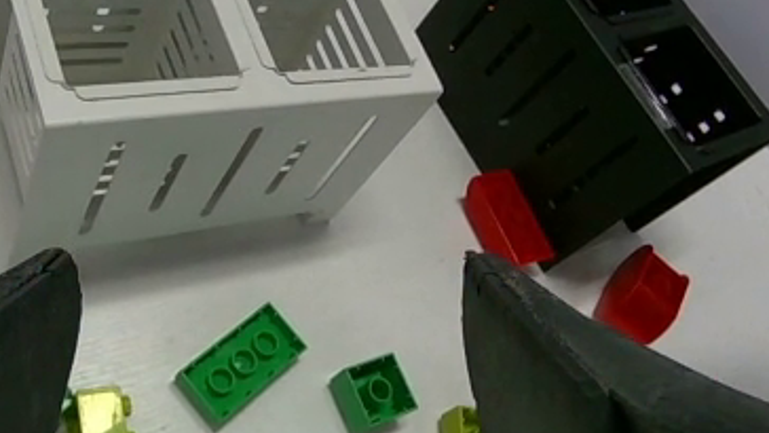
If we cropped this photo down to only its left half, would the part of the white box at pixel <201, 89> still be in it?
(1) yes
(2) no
1
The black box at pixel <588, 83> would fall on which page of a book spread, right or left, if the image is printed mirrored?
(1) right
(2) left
2
